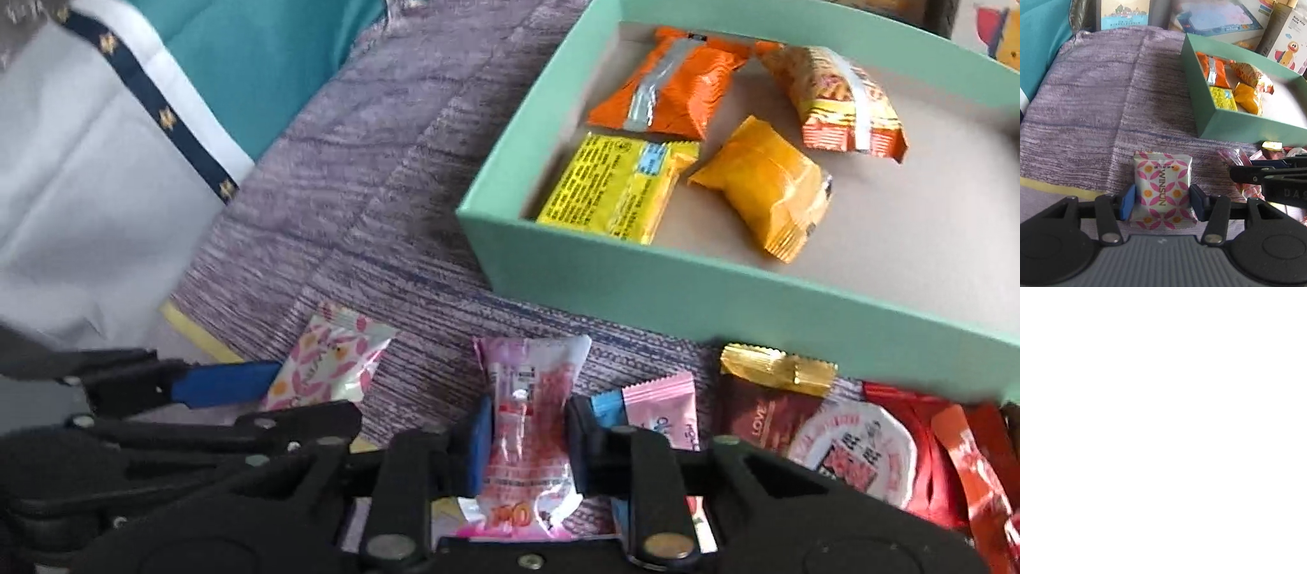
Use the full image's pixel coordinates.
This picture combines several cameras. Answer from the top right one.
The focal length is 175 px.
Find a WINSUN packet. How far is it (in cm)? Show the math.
Position in the image: (1162, 194)
Edge pixels: (1161, 223), (1165, 153)
Size in pixels = √((1165 - 1161)² + (223 - 153)²) = 70 px
Real size ≈ 6.2 cm
Distance from the camera = focal length × real size / size in pixels = 175 × 6.2 / 70 = 15.5 cm
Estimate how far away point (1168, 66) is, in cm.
31.8
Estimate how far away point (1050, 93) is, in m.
0.237
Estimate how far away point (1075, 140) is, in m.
0.199
